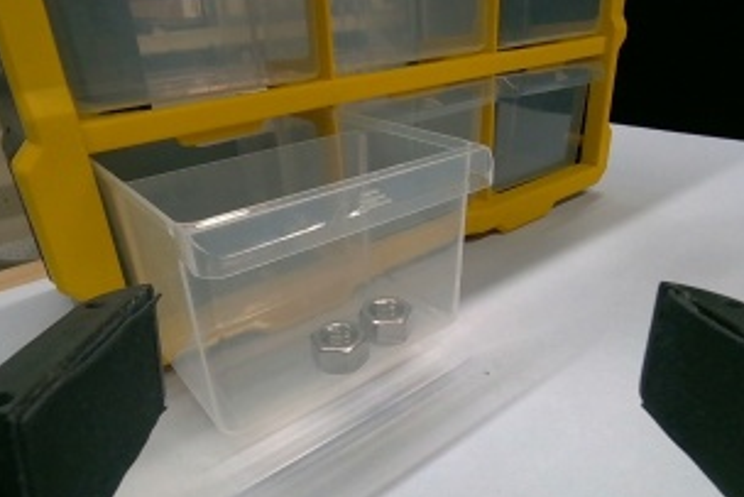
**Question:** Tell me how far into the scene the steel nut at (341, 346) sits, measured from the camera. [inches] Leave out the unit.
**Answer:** 8.3

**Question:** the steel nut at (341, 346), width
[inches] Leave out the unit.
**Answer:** 0.8

